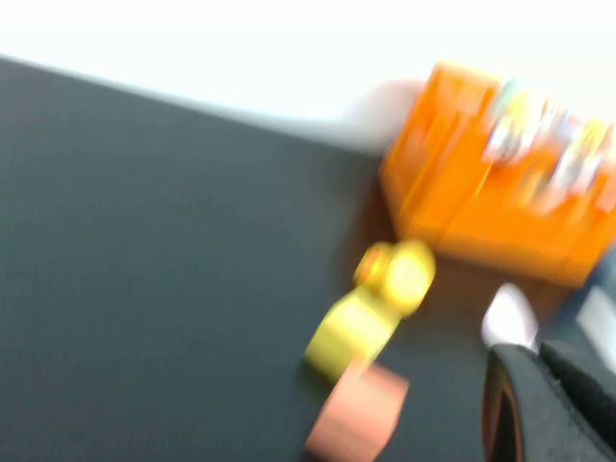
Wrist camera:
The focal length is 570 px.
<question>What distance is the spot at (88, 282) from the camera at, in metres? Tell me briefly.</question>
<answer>Around 0.357 meters.</answer>
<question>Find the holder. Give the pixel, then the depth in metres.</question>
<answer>(500, 202), 0.485 meters</answer>
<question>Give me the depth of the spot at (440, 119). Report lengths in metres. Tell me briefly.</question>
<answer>I'd say 0.491 meters.</answer>
